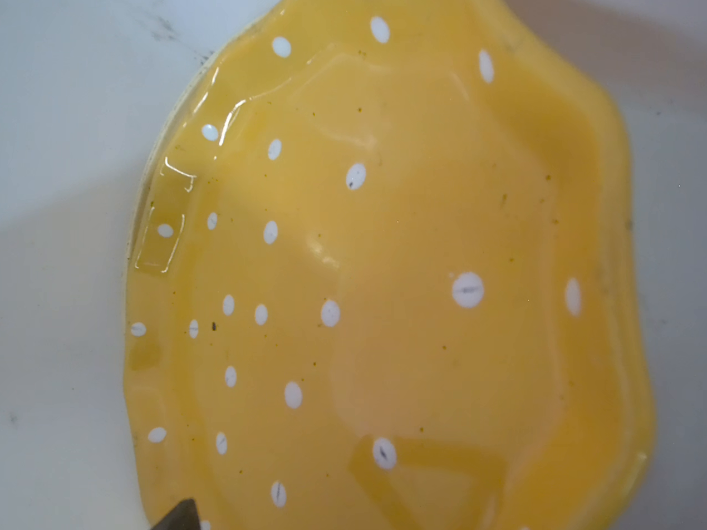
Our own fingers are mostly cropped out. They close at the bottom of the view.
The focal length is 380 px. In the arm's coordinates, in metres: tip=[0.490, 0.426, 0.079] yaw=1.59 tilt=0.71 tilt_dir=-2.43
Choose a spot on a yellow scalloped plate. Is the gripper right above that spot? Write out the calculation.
Yellow scalloped plate: at (390, 399)
Where the gripper would land: (397, 480)
Error right in the image ≈ -0.003 m
Error up in the image ≈ 0.023 m
Image right, in the arm's axes = (cos(yaw), sin(yaw)) = (cos(1.59), sin(1.59)) = (-0.019, 1.000)
Image up, in the arm's axes = (-sin(yaw), cos(yaw)) = (-1.000, -0.019)
Move = error right × image right + error up × image up = -0.003 × (-0.019, 1.000) + 0.023 × (-1.000, -0.019) = (-0.023, -0.003) m
Goal = tip + move = (0.490, 0.426) + (-0.023, -0.003) = (0.467, 0.423) m
Length of the move = √((-0.023)² + (-0.003)²) = 0.023 m
Lined up (within 0.02 m)? 0.023 ≥ 0.02, so no
